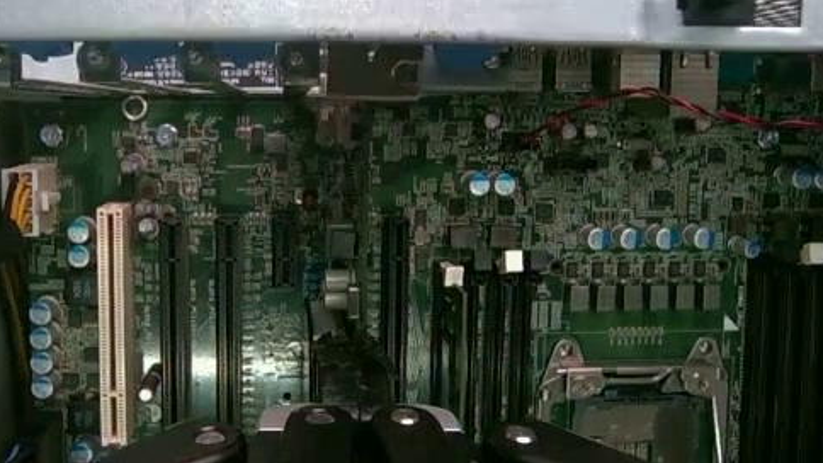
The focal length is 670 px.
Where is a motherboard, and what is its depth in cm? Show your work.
Position in the image: (543, 264)
Endpoints: (29, 260), (744, 287)
Apparent span = sqrt((744 - 29)**2 + (287 - 260)**2) = 716 px
Real span ~ 27.3 cm
Distance = focal length * real span / apparent span = 670 * 27.3 / 716 = 25.5 cm
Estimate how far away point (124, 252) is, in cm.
23.7
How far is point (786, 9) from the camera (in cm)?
10.1
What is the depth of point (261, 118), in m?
0.25
